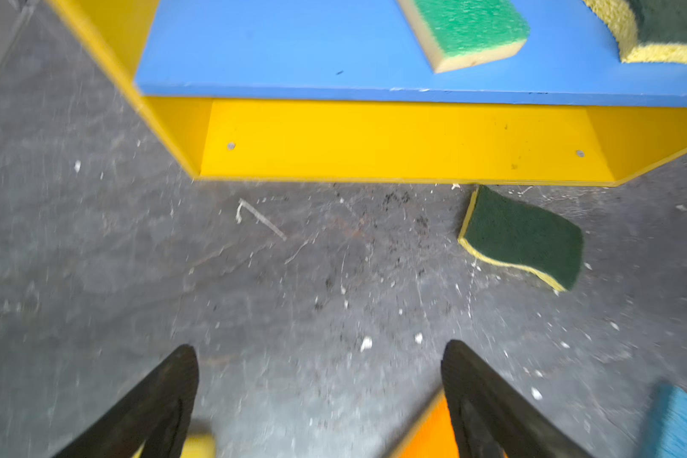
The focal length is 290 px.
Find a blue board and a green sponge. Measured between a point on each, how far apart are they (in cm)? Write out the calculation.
Blue board: pixel (265, 28), depth ≈ 22.9 cm
Green sponge: pixel (512, 233), depth ≈ 29.5 cm
Difference in the image plane ≈ 29.1 cm
Depth difference = 29.5 - 22.9 = 6.6 cm
Total distance = √(difference in the image plane² + depth difference²) = √(29.1² + 6.6²) = 29.8 cm
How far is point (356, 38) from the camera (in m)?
0.229
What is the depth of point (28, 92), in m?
0.381
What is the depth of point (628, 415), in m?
0.258
